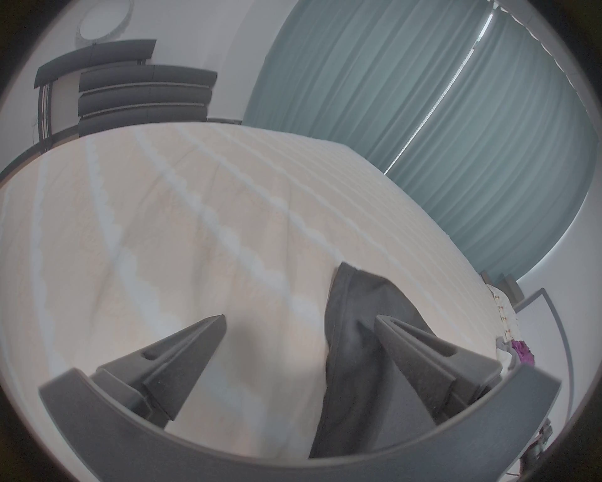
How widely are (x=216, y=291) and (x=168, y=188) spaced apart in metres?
0.11

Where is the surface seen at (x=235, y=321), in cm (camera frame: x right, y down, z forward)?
(-3.8, 4.8, 8.6)

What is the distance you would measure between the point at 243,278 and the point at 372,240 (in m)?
0.19

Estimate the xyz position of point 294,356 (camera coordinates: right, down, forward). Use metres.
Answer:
(-0.004, 0.071, 0.087)

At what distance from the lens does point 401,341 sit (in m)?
0.06

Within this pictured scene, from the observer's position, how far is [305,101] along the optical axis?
3.899 ft

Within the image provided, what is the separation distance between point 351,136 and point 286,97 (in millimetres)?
772

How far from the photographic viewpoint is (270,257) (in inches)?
5.05

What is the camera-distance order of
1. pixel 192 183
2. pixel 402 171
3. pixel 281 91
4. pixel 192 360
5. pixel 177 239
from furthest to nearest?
pixel 281 91
pixel 402 171
pixel 192 183
pixel 177 239
pixel 192 360

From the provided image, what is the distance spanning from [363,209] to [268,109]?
1.76 metres

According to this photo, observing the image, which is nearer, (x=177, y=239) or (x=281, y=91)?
(x=177, y=239)

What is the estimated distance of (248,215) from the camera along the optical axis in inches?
5.85

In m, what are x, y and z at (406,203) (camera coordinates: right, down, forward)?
(0.461, -0.165, 0.624)

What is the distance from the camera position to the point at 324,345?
0.328ft

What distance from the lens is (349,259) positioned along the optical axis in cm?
17.3

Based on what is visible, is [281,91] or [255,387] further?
[281,91]

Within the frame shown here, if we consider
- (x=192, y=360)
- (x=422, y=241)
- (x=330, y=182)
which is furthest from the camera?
(x=422, y=241)

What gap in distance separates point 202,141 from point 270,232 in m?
0.20

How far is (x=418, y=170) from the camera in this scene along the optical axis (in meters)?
1.00

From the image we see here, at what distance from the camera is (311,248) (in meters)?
0.16

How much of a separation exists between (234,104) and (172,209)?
2021 mm

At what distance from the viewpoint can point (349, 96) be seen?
39.40 inches
